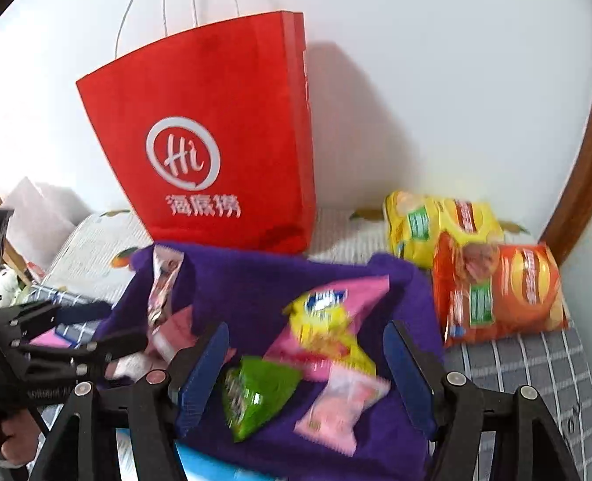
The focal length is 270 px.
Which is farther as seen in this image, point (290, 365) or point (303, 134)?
point (303, 134)

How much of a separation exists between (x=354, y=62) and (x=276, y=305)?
0.293m

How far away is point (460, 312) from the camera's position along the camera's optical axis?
0.719 feet

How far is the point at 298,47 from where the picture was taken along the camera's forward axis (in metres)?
0.196

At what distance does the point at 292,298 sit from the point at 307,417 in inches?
4.97

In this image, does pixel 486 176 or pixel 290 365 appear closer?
pixel 290 365

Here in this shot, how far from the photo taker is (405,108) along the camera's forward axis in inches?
11.52

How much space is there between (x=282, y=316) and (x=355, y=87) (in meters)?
0.279

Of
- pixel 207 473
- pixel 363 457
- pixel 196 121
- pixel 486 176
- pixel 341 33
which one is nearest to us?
pixel 207 473

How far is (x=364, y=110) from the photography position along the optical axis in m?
0.305

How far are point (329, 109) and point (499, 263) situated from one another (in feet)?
0.878

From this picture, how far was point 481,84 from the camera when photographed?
242mm

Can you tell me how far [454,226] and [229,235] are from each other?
270 millimetres

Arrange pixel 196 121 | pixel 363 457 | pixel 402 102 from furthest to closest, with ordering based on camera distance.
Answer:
pixel 402 102 > pixel 196 121 > pixel 363 457

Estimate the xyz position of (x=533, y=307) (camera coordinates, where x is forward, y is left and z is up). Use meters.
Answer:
(0.200, -0.255, -0.068)

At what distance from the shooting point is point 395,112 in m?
0.299

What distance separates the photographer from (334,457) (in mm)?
161

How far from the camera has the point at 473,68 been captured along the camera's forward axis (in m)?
0.231

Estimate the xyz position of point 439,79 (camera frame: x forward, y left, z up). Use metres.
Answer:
(0.255, -0.174, 0.202)

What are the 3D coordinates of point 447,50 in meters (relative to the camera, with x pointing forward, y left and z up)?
(0.225, -0.177, 0.231)

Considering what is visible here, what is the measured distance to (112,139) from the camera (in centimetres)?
22.9

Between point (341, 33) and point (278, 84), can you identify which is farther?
point (341, 33)

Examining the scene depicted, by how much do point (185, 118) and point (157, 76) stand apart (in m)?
0.050
